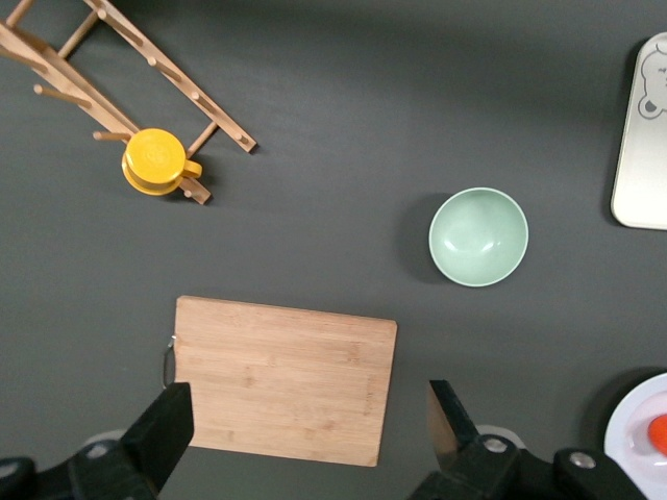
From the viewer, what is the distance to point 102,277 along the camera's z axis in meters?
0.609

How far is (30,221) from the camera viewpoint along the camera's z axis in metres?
0.597

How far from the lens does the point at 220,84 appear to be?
0.570 meters

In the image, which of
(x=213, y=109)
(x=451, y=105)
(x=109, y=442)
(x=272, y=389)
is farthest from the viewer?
(x=272, y=389)

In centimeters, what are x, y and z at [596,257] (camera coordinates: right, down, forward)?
(39.1, 0.5, 60.2)

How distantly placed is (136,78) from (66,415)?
1.747 feet

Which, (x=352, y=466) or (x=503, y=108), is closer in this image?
(x=503, y=108)

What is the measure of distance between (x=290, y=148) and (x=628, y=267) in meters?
0.537

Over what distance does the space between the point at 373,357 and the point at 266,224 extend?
0.257 metres

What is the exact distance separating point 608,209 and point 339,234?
0.400 meters

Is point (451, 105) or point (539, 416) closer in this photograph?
point (451, 105)

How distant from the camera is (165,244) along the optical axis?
0.602m

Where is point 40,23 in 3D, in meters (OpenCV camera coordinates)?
(-0.413, -0.322, 0.559)

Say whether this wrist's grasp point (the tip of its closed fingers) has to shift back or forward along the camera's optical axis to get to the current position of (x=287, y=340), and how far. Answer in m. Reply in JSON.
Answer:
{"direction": "forward", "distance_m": 0.443}

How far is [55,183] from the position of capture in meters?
0.590

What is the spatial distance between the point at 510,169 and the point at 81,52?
0.633 m

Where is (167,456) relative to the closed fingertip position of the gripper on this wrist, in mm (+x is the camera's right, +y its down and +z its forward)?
(-44, 3, -35)

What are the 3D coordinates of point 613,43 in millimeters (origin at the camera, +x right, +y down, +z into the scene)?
(387, -296, 561)

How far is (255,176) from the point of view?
1.928ft

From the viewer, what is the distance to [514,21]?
0.558 meters

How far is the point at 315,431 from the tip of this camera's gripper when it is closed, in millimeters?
512

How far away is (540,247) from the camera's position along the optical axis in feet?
1.970

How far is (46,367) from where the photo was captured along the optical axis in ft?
2.062

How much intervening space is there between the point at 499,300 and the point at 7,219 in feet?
2.455

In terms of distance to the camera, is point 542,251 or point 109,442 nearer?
point 109,442

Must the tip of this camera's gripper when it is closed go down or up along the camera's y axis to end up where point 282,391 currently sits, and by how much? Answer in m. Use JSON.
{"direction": "down", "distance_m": 0.148}

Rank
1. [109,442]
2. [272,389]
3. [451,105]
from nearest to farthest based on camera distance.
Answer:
1. [109,442]
2. [451,105]
3. [272,389]
